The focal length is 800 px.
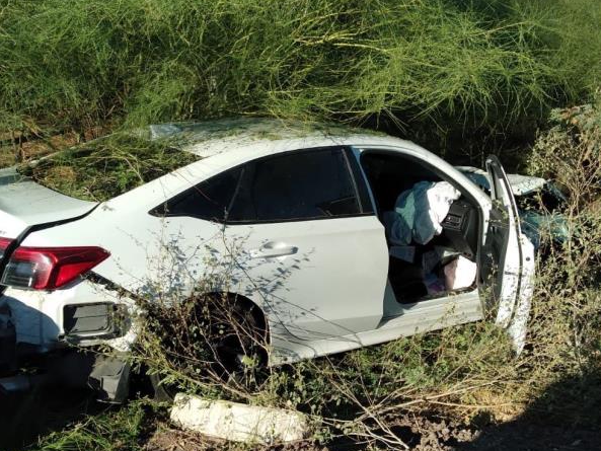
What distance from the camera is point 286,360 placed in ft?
15.0

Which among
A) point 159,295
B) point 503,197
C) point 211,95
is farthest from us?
point 211,95

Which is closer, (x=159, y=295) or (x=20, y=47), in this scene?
(x=159, y=295)

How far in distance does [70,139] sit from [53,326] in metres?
2.87

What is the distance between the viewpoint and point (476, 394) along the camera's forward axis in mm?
4894

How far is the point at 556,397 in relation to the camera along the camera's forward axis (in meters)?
4.76

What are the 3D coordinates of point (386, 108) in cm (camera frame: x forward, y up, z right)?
(615, 89, 66)

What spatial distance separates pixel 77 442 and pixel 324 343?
4.92 ft

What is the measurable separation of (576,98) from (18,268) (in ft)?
18.2

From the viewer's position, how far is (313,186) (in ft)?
15.4

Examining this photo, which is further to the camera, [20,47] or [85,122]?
[85,122]

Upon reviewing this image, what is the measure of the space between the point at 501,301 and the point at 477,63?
6.66ft

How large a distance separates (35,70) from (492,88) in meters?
3.44

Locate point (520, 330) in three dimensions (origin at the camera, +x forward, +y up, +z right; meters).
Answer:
(4.85, -0.64, 1.34)

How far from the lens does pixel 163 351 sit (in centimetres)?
414

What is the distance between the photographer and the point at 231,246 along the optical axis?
4.28 m

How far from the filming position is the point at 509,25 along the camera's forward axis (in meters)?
6.49

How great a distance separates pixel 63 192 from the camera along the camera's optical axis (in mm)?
4395

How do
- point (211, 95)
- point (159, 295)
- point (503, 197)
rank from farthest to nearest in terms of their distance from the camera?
point (211, 95) → point (503, 197) → point (159, 295)

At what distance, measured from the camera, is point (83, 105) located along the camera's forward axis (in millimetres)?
6073

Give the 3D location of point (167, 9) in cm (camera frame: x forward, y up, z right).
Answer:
(528, 141, -86)

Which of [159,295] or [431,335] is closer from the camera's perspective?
[159,295]

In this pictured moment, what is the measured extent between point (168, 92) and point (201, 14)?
0.60 meters
